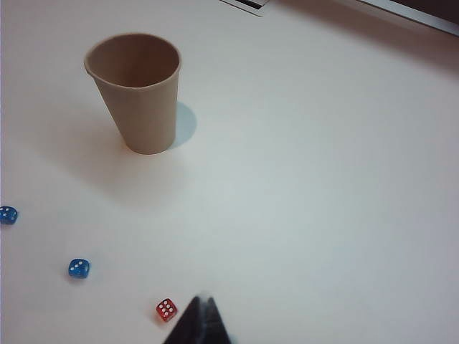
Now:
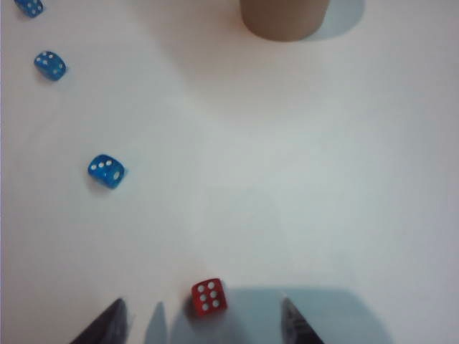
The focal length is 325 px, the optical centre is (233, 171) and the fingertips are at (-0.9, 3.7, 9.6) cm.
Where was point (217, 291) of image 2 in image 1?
[169, 304]
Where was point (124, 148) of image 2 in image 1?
[83, 249]
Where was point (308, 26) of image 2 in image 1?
[167, 138]
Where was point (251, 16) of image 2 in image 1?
[132, 143]
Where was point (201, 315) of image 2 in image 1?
[164, 319]
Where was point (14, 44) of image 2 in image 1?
out of view
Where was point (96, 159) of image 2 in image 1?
[71, 263]
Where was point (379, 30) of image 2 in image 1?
[209, 130]
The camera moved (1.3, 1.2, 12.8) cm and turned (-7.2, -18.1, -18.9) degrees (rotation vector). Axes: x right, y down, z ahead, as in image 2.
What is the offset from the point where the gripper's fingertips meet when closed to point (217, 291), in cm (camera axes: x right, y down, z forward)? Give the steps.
Match in image 1: (169, 304)
Lens distortion: small
Without the rotation = (169, 304) rotated by (7.2, 18.1, 18.9) degrees = (241, 246)
Disparity in y = 246 - 291 = -45 px
Pixels from centre = 246 - 171 = 75 px
Depth = (focal length · move down - pixels from centre · move ahead) / disparity = (325 · 1.2 - 75 · 12.8) / (-45) = (390 - 960) / (-45) = -570 / (-45) = 12.7 cm
Right of the camera = (x - centre x) · depth / focal length = (217 - 233) · 12.7 / 325 = -0.6 cm
Down from the camera = (y - centre y) · depth / focal length = (291 - 171) · 12.7 / 325 = 4.7 cm
From the fingertips = (right, down, depth) - fingertips = (-0.6, 4.7, 12.7) - (-0.9, 3.7, 9.6) = (0.3, 1.0, 3.1) cm
Between the fingers? no
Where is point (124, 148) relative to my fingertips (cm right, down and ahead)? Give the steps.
Match in image 1: (83, 249)
Lens distortion: small
Without the rotation = (83, 249) rotated by (7.2, 18.1, 18.9) degrees = (186, 171)
Disparity in x = 186 - 124 = 62 px
Pixels from centre = 186 - 233 = -47 px
Depth = (focal length · move right - pixels from centre · move ahead) / disparity = (325 · 1.3 - (-47) · 12.8) / 62 = (422.5 - (-601.6)) / 62 = 1024.1 / 62 = 16.5 cm
Right of the camera = (x - centre x) · depth / focal length = (124 - 233) · 16.5 / 325 = -5.5 cm
Down from the camera = (y - centre y) · depth / focal length = (148 - 171) · 16.5 / 325 = -1.2 cm
From the fingertips = (right, down, depth) - fingertips = (-5.5, -1.2, 16.5) - (-0.9, 3.7, 9.6) = (-4.6, -4.9, 6.9) cm
Between the fingers? no
